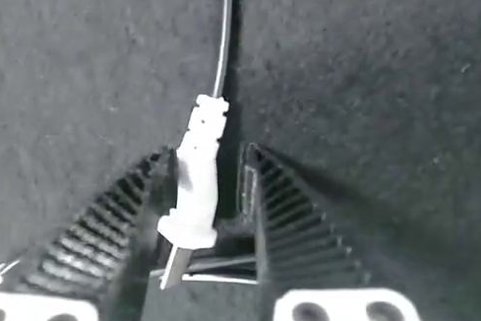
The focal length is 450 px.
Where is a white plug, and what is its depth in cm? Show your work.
Position in the image: (195, 189)
Edges: (183, 273), (199, 94)
Apparent size = √((199 - 183)² + (273 - 94)²) = 180 px
Real size ≈ 5.3 cm
Distance from the camera = focal length × real size / apparent size = 450 × 5.3 / 180 = 13.2 cm
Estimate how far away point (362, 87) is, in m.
0.108
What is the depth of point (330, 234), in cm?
9.3
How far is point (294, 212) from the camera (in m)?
0.100
